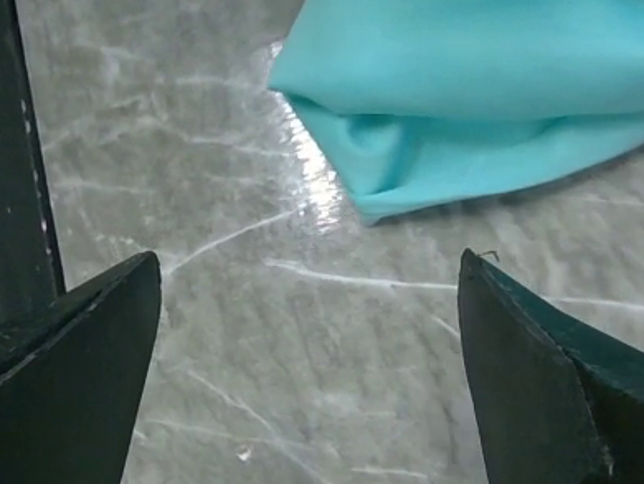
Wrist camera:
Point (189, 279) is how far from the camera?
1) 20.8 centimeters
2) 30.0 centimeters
2) 30.0 centimeters
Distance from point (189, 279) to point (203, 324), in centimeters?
2.1 centimeters
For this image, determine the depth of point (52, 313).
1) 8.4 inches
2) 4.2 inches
2) 4.2 inches
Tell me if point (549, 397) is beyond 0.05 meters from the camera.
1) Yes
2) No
1) Yes
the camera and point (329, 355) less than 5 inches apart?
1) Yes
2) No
2) No
